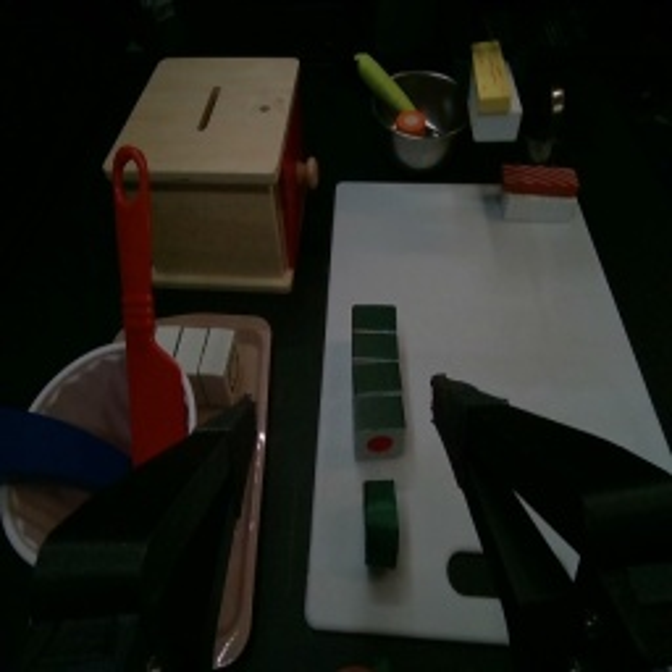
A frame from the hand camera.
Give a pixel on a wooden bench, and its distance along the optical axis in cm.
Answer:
no wooden bench visible
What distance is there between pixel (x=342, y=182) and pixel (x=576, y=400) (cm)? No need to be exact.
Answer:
about 23 cm
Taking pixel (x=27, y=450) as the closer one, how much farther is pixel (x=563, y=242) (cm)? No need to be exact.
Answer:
about 16 cm
